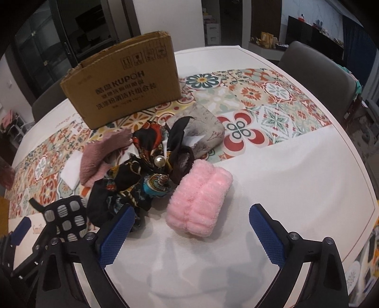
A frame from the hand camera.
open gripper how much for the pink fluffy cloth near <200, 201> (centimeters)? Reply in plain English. Measured across, the pink fluffy cloth near <200, 201> comes to 5 cm.
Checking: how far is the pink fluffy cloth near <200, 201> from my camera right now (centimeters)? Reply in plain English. The estimated depth of the pink fluffy cloth near <200, 201> from the camera is 14 cm.
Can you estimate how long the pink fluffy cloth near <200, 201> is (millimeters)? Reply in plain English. Taking its longest dimension, the pink fluffy cloth near <200, 201> measures about 82 mm.
